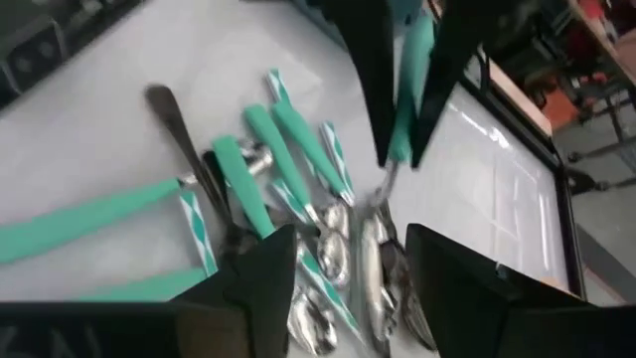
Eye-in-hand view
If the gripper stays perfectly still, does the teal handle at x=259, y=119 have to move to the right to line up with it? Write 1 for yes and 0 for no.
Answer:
1
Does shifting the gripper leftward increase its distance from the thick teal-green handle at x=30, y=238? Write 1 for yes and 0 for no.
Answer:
0
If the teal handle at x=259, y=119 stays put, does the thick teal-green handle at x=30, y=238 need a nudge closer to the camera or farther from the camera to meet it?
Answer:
farther
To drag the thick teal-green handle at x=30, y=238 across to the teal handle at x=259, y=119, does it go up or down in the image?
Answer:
up
